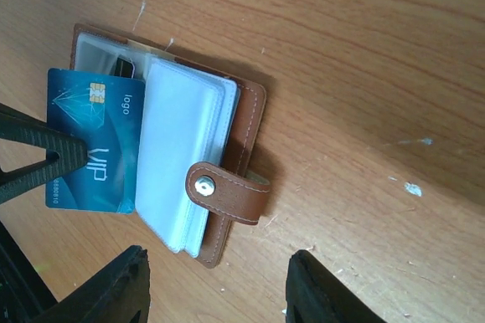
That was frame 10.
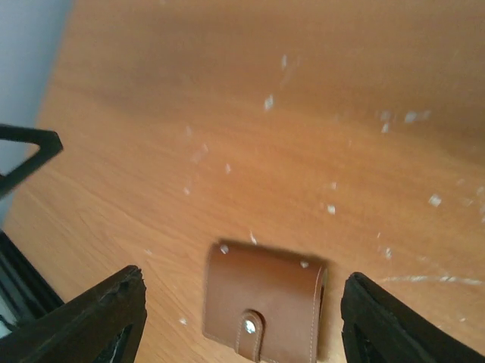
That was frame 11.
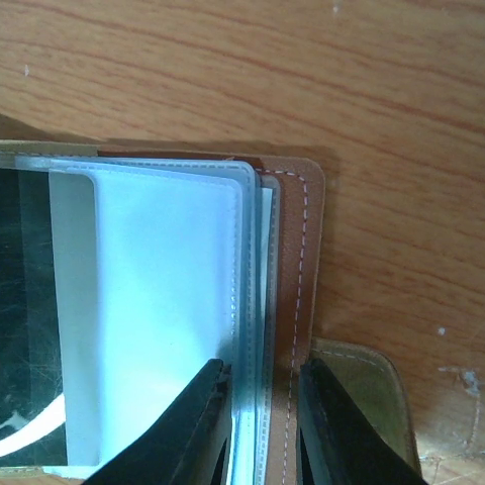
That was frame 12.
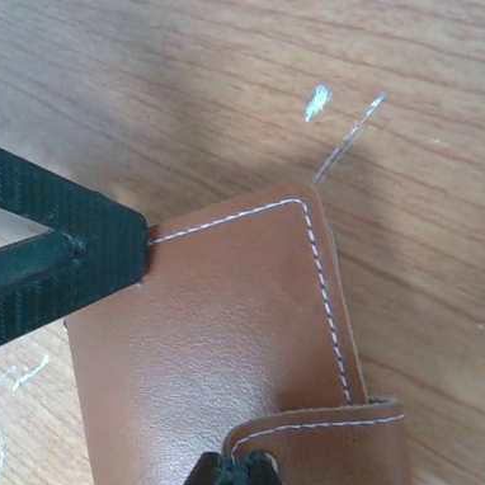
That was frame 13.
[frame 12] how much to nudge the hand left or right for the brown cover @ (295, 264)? Right 0.006 m
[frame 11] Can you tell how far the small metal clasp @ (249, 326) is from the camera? 0.230 m
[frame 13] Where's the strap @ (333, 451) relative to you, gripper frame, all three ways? Right 0.018 m, up 0.004 m and forward 0.002 m
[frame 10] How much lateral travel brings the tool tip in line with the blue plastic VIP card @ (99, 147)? Left 0.071 m
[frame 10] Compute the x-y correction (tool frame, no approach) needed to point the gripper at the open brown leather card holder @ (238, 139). Right 0.008 m and up 0.004 m
